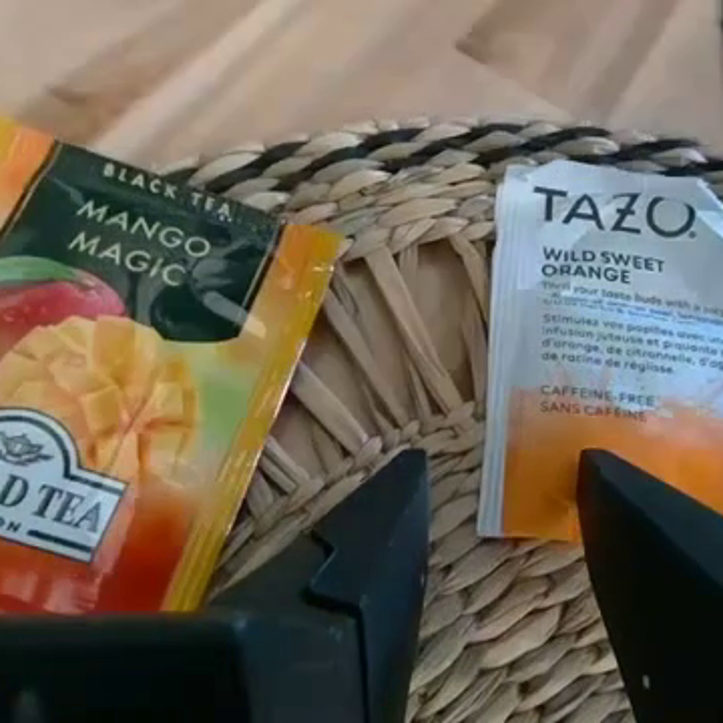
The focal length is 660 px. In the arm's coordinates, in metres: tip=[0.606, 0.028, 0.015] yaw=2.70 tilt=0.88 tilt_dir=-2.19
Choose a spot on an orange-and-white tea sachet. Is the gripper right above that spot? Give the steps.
Orange-and-white tea sachet: at (661, 382)
Spot straight below the gripper: (516, 479)
Offset right in the image ≈ 0.025 m
Offset up in the image ≈ 0.016 m
Image right, in the arm's axes = (cos(yaw), sin(yaw)) = (cos(2.70), sin(2.70)) = (-0.904, 0.427)
Image up, in the arm's axes = (-sin(yaw), cos(yaw)) = (-0.427, -0.904)
Move = offset right · image right + offset up · image up = 0.025 · (-0.904, 0.427) + 0.016 · (-0.427, -0.904) = (-0.029, -0.004) m
Goal = tip + move = (0.606, 0.028) + (-0.029, -0.004) = (0.577, 0.024) m
Distance to move = √((-0.029)² + (-0.004)²) = 0.029 m
Lined up (within 0.02 m)? 0.029 ≥ 0.02, so no
